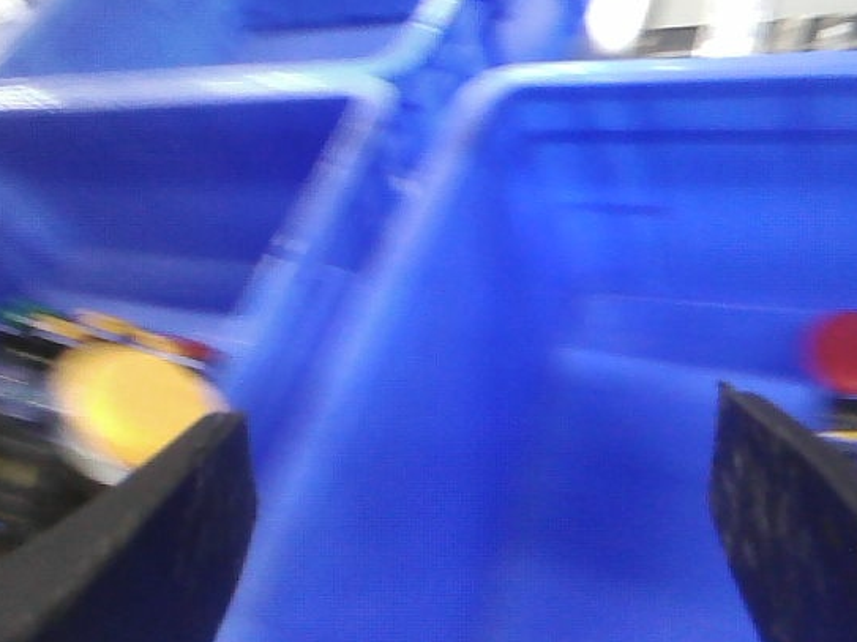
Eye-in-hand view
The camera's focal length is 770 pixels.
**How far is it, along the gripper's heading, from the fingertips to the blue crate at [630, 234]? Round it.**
Approximately 27 cm

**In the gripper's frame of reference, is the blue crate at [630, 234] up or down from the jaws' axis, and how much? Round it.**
6 cm down

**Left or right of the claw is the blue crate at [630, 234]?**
Right

